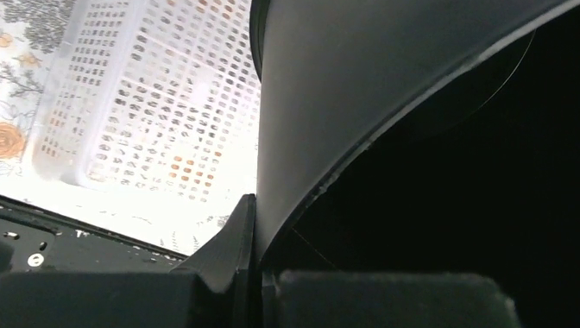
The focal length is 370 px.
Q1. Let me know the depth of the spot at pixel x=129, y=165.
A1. 18.6 inches

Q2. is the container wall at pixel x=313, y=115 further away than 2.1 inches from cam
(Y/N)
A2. Y

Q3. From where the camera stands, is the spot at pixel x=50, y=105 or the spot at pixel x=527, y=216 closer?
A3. the spot at pixel x=527, y=216

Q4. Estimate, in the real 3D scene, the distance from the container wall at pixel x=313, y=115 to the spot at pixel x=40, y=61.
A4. 16.7 inches

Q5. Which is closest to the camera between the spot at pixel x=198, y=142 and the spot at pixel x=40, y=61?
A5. the spot at pixel x=40, y=61

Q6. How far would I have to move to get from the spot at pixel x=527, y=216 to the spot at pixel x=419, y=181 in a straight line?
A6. 2.3 inches

